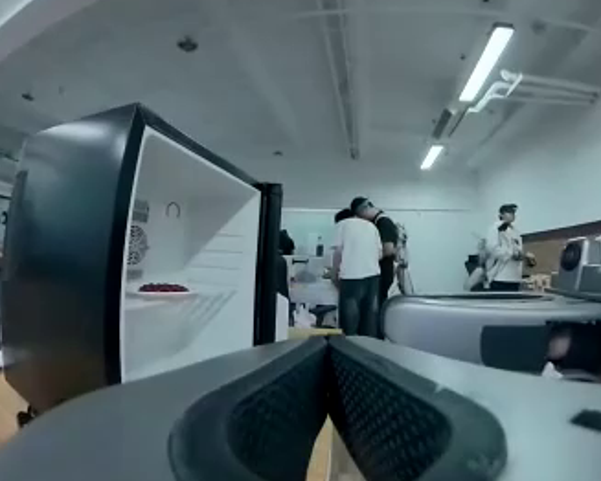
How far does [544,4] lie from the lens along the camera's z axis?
123.2 centimetres

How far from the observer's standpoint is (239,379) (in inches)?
3.17

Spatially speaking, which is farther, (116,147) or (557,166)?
(557,166)

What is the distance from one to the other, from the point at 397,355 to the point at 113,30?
315.3 centimetres

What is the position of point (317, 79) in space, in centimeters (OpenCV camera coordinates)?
(17.5, -183.8, 284.3)

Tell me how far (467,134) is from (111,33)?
486.8 centimetres

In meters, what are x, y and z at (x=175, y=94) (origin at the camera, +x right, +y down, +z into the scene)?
(-1.565, -1.756, 2.977)

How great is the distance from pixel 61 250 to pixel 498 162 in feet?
18.177

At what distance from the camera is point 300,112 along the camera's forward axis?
3571 millimetres

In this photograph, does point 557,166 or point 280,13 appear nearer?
point 280,13

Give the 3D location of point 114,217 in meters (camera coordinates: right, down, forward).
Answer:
(-0.210, -0.022, 0.284)

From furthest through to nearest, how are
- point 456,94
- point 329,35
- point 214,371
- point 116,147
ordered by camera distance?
point 456,94
point 329,35
point 116,147
point 214,371

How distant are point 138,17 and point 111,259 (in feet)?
8.794

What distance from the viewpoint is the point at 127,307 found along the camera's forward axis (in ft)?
1.138

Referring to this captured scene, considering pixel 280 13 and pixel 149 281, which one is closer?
pixel 149 281

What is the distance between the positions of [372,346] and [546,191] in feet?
15.200

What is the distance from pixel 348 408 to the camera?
0.325ft

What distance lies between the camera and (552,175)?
9.620 feet

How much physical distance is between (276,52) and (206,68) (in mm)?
777

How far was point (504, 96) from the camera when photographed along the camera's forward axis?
231.3 cm

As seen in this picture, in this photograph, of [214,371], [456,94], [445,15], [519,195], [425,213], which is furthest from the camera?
[425,213]

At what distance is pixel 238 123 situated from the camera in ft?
12.412

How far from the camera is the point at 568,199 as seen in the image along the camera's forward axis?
270.1 centimetres
